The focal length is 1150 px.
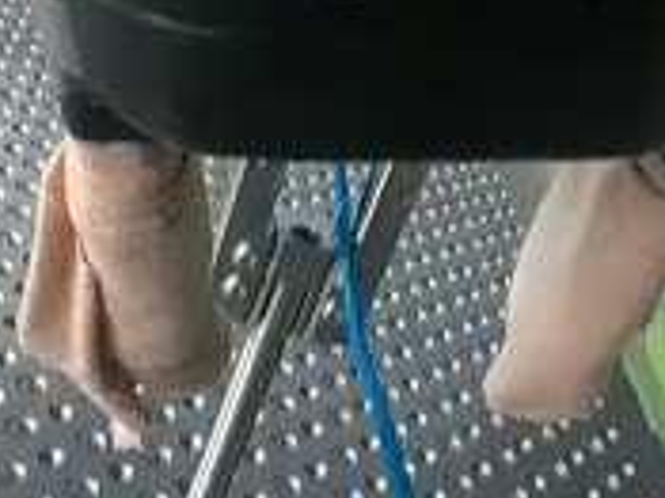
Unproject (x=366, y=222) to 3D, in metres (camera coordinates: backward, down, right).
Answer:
(-0.205, -0.005, 0.006)

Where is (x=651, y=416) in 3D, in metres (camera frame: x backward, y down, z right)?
(-0.456, 0.066, 0.125)

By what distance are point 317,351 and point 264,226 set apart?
213mm

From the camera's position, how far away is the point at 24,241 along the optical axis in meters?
0.410

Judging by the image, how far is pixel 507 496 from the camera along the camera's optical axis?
0.380m

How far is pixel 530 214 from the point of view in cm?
59.5

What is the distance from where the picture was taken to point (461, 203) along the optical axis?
0.577m

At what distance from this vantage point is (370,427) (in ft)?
1.258

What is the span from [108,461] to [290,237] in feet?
0.478

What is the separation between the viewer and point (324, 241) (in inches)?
8.26

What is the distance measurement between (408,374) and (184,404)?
0.096 metres

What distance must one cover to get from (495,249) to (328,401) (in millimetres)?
180

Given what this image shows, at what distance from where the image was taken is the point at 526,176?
25.18 inches

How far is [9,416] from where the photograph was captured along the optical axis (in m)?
0.328

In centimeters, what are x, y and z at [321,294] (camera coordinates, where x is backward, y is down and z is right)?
(-21.3, 0.8, -0.2)

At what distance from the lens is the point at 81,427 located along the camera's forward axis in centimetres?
33.4
